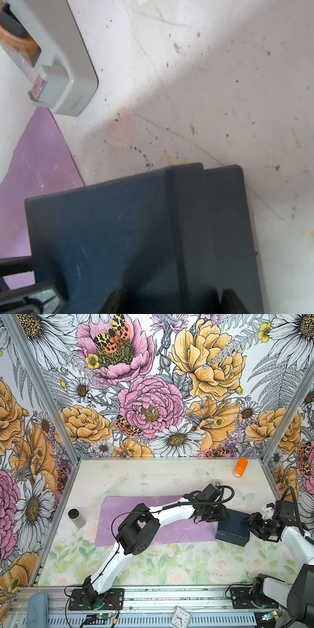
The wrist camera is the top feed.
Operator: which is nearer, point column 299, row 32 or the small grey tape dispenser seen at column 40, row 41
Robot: point column 299, row 32
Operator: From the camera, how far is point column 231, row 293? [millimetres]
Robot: about 83 millimetres
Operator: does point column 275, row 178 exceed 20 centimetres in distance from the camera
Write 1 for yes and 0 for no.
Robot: 0
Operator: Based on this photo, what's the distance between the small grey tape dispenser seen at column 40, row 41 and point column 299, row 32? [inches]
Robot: about 7.5 inches
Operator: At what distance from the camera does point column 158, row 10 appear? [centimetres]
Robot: about 16.6 centimetres
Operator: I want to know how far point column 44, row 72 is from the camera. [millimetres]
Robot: about 184 millimetres
